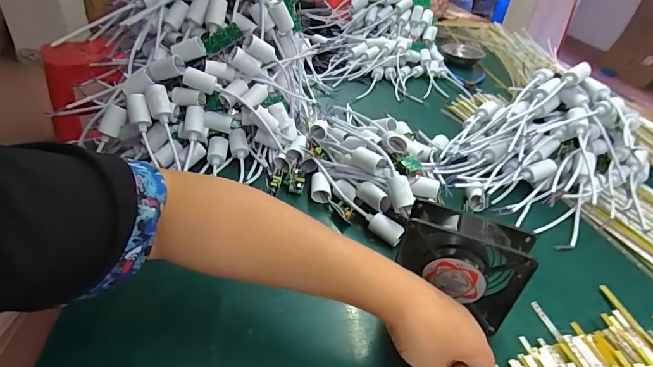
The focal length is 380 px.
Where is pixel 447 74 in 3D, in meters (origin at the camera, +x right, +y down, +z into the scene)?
(0.333, -0.300, 1.043)

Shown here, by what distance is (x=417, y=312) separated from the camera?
1.005ft

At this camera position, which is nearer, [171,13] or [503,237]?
[503,237]

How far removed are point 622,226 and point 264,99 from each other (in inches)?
22.64

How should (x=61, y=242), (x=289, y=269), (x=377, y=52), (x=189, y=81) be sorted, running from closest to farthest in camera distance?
(x=61, y=242)
(x=289, y=269)
(x=189, y=81)
(x=377, y=52)

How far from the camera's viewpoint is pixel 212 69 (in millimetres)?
595

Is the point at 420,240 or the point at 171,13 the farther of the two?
the point at 171,13

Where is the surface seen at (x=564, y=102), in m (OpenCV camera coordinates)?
(0.410, -0.139, 0.652)

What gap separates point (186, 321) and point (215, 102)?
0.352 meters

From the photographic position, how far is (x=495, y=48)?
4.347ft

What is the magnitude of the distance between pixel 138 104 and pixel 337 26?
765 millimetres

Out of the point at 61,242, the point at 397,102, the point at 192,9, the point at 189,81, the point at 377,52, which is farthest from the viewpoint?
the point at 377,52

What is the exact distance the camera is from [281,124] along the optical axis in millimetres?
627

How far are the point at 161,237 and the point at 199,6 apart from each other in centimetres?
46.4

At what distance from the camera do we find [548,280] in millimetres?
474

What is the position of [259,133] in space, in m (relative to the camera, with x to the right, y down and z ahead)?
(-0.111, -0.083, 0.624)

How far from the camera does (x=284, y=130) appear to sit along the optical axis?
632 mm

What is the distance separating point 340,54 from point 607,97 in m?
0.632

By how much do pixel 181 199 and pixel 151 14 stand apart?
1.398 feet

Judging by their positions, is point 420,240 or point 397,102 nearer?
point 420,240

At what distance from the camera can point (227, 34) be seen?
1.968 feet

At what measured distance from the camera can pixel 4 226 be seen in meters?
0.219

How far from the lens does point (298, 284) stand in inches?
12.89
